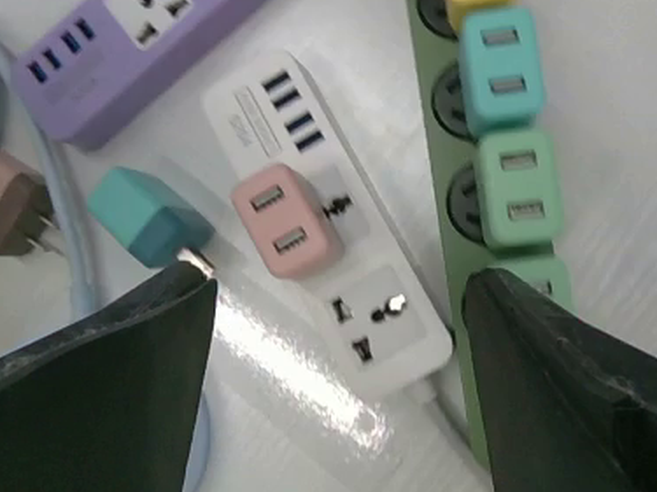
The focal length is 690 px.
(1) Q: lateral offset of the teal plug located at (134, 205) from the end effector's fingertips.
(A) 9 centimeters left
(B) 9 centimeters right
Solution: A
(2) How far apart are the jaw tips and the white power strip?
(A) 15 centimeters
(B) 28 centimeters
Solution: A
(3) remaining end effector advance to the teal plug located at (134, 205)?
(A) 17 centimeters
(B) 11 centimeters
Solution: B
